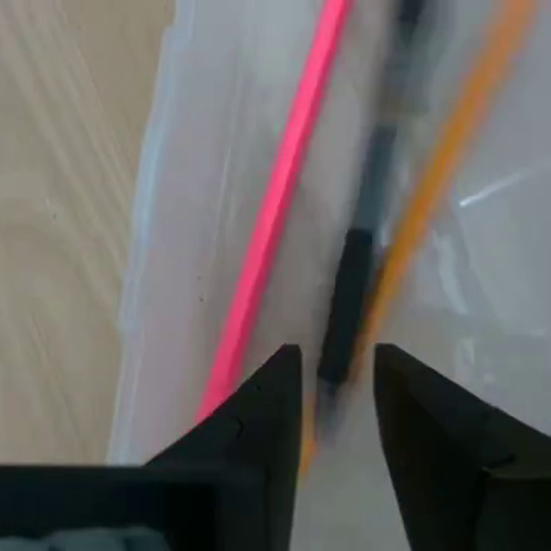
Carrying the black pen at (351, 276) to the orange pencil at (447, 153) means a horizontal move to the right in the frame.
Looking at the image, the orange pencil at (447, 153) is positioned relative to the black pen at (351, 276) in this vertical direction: up.
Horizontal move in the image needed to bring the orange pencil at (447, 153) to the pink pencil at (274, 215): left.
